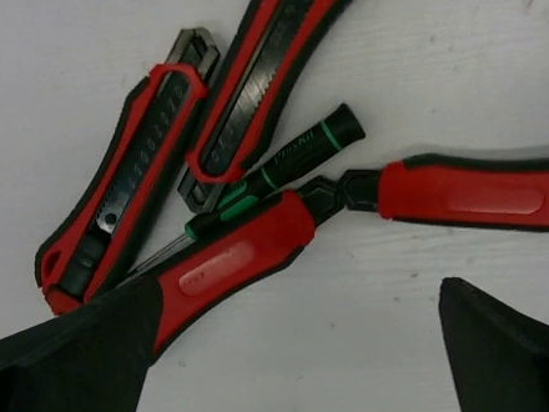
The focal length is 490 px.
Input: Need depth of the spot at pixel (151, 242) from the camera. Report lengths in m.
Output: 0.251 meters
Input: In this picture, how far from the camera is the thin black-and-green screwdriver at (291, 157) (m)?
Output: 0.220 meters
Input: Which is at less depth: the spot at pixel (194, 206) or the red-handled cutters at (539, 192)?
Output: the red-handled cutters at (539, 192)
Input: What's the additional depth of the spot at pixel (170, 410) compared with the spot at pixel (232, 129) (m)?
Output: 0.054 meters
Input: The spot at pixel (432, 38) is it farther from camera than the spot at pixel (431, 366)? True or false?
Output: false
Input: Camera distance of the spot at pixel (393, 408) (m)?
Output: 0.254 meters
